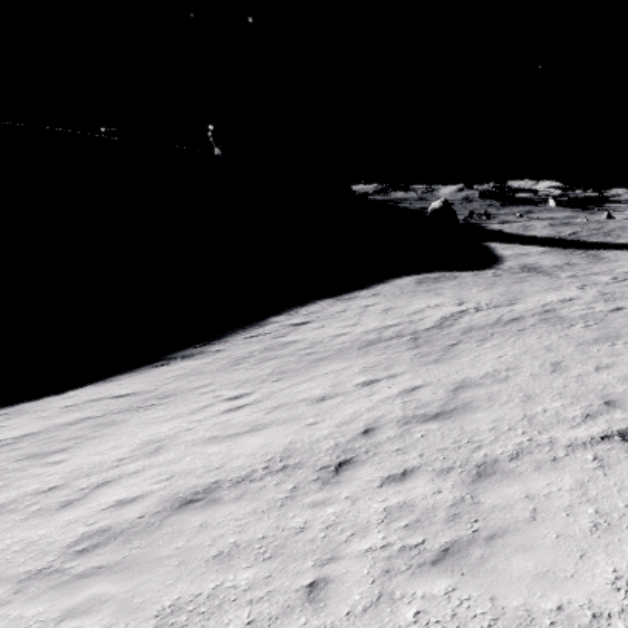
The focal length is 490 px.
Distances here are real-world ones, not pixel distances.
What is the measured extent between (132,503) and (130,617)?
2978mm

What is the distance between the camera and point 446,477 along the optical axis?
676 cm

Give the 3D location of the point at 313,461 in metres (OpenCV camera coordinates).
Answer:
(0.04, 2.36, 8.24)

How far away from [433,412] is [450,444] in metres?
1.60

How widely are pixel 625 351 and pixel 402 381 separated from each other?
5.18 m

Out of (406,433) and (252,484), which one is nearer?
(252,484)

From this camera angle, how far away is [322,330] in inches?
789

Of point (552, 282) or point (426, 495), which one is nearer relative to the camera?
point (426, 495)

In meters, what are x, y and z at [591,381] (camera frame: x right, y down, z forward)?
(5.42, 1.31, 9.19)

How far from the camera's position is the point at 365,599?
474 centimetres

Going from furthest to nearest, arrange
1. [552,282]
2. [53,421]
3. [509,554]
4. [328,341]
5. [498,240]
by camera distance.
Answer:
[498,240] → [552,282] → [328,341] → [53,421] → [509,554]

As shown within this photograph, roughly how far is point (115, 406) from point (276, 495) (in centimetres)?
845

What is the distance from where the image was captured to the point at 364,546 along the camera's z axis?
5621 millimetres

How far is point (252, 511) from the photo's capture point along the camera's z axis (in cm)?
701

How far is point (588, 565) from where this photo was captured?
444 cm

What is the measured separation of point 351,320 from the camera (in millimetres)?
20905

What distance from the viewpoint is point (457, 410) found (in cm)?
915

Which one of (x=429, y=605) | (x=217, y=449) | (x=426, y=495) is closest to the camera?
(x=429, y=605)

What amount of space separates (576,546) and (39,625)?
5284 mm

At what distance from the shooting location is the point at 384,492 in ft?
22.1

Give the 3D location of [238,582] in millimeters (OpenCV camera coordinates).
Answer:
(-725, 2742, 5449)

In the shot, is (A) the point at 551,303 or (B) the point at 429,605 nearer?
(B) the point at 429,605

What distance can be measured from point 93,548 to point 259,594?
286 centimetres
